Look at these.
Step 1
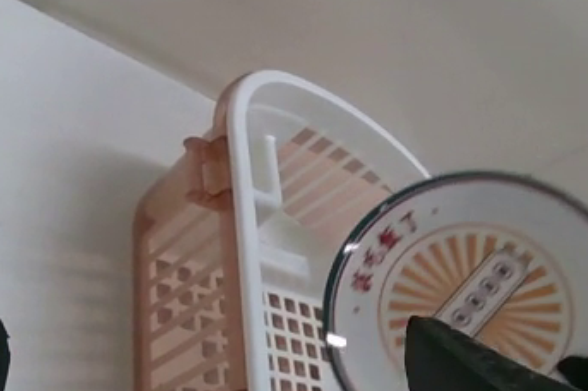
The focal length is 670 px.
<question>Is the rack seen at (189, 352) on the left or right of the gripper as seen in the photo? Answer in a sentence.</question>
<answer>Pretty sure it's left.</answer>
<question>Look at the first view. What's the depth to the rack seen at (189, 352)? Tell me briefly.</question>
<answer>Looks like 44.4 cm.</answer>
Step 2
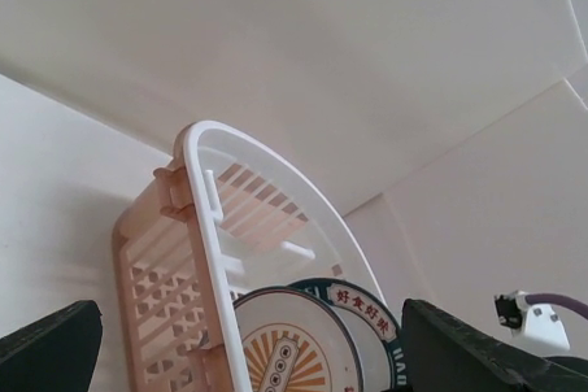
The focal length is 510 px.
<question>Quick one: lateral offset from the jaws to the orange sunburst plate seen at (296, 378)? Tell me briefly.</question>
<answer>3.3 cm right, more or less.</answer>
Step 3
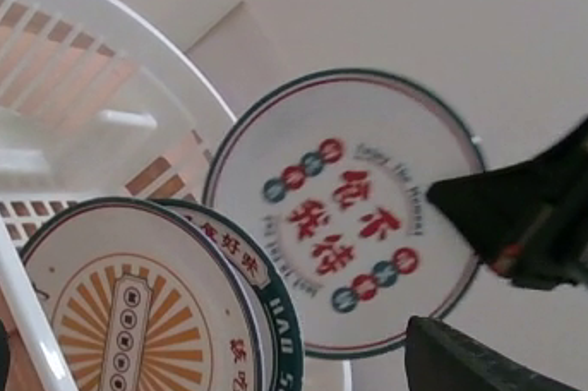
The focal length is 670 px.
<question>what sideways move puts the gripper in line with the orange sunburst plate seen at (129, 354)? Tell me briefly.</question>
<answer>From here, 5.3 cm left.</answer>
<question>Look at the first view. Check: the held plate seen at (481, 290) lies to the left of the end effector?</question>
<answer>no</answer>
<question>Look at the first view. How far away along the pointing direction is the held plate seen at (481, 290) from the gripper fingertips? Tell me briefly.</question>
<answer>16.9 cm or so.</answer>
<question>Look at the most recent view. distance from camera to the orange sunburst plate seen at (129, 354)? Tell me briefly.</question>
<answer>40.8 cm or so.</answer>
